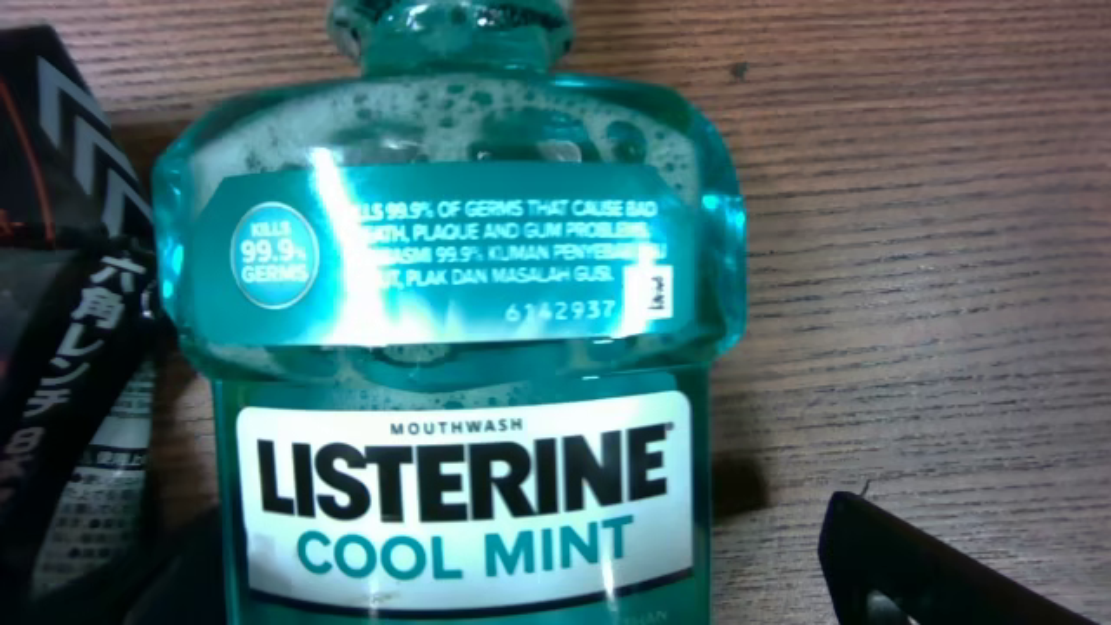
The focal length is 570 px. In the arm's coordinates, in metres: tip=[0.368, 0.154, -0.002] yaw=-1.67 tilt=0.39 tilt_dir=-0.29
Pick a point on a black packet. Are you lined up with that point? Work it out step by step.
Black packet: pixel (78, 320)
Where the gripper would land: (549, 517)
Error right in the image ≈ -0.068 m
Error up in the image ≈ 0.034 m
Image right, in the arm's axes = (cos(yaw), sin(yaw)) = (cos(-1.67), sin(-1.67)) = (-0.099, -0.995)
Image up, in the arm's axes = (-sin(yaw), cos(yaw)) = (0.995, -0.099)
Move = error right × image right + error up × image up = -0.068 × (-0.099, -0.995) + 0.034 × (0.995, -0.099) = (0.041, 0.064) m
Goal = tip + move = (0.368, 0.154) + (0.041, 0.064) = (0.409, 0.218) m
Length of the move = √(0.041² + 0.064²) = 0.076 m
Lined up (within 0.02 m)? 0.076 ≥ 0.02, so no
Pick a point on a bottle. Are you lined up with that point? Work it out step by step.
Bottle: pixel (448, 224)
Where the gripper would land: (549, 517)
Error right in the image ≈ -0.014 m
Error up in the image ≈ 0.046 m
Image right, in the arm's axes = (cos(yaw), sin(yaw)) = (cos(-1.67), sin(-1.67)) = (-0.099, -0.995)
Image up, in the arm's axes = (-sin(yaw), cos(yaw)) = (0.995, -0.099)
Move = error right × image right + error up × image up = -0.014 × (-0.099, -0.995) + 0.046 × (0.995, -0.099) = (0.047, 0.009) m
Goal = tip + move = (0.368, 0.154) + (0.047, 0.009) = (0.415, 0.163) m
Length of the move = √(0.047² + 0.009²) = 0.048 m
Lined up (within 0.02 m)? 0.048 ≥ 0.02, so no
